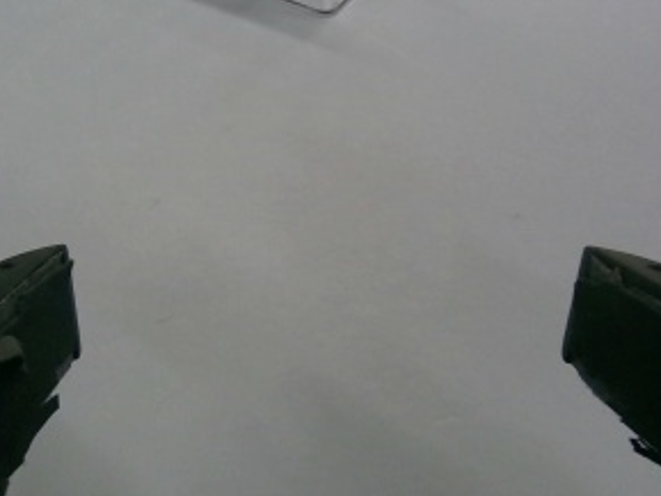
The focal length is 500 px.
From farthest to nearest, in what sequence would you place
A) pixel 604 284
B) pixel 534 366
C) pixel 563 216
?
pixel 563 216 > pixel 534 366 > pixel 604 284

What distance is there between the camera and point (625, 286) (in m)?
0.08

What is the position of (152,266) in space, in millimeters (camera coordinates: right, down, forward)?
(-69, 7, 185)

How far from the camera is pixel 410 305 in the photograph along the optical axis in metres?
0.18

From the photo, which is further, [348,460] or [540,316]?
[540,316]

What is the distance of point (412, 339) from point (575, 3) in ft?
0.68

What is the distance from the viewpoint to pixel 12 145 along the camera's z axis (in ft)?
0.70

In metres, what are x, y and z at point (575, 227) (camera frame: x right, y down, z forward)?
(0.091, -0.008, 0.199)

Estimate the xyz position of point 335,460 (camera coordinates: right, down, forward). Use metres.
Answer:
(0.001, 0.065, 0.154)

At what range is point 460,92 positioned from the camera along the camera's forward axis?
234mm

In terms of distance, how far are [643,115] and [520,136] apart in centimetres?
5.5

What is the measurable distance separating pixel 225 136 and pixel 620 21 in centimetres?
20.4

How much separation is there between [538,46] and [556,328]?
5.74 inches

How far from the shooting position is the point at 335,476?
0.15 meters

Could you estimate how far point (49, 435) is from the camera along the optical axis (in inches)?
6.03

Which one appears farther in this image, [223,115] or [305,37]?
[305,37]

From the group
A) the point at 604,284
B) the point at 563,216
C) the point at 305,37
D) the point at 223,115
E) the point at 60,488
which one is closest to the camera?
the point at 604,284

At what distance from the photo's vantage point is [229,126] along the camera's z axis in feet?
0.73

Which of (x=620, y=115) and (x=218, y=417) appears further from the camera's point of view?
(x=620, y=115)

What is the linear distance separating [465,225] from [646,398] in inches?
4.90

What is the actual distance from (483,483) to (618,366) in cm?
8.8

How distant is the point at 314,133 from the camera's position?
0.722 ft

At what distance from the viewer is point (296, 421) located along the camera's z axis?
159 millimetres
